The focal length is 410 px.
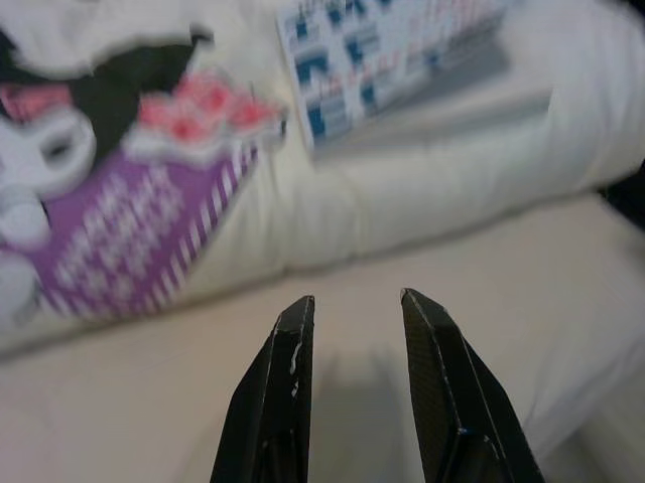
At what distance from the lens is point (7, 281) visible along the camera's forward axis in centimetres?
20.9

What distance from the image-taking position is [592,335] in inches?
9.76

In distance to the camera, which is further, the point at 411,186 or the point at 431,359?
the point at 411,186

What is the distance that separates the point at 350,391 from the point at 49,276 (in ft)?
0.559

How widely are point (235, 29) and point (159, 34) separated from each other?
2.15 inches

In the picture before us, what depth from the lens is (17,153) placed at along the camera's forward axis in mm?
222

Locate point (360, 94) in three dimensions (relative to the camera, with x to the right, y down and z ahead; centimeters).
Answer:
(1.9, -8.9, 24.6)

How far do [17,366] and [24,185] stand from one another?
0.391 feet

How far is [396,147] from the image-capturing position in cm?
24.0

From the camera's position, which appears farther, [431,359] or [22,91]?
[22,91]

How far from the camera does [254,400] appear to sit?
0.074 m

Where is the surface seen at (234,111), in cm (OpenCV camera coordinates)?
(-5.7, -8.0, 25.1)

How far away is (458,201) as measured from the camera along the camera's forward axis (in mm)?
256

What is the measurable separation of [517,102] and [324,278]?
15.8 cm

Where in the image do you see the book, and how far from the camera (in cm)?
[383, 51], 26.3 cm

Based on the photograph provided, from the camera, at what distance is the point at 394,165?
0.790 feet

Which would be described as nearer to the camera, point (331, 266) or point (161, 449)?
point (161, 449)

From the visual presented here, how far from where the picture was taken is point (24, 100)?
24.6 cm
